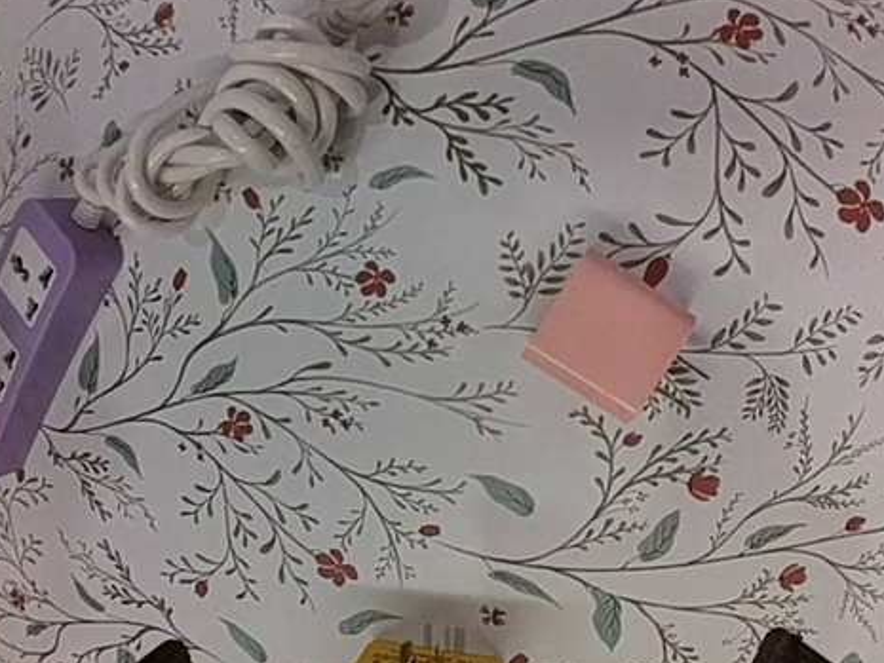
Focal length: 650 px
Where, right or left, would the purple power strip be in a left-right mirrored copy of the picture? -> right
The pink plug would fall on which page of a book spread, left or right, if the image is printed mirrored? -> left
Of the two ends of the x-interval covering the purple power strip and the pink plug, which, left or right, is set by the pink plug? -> right
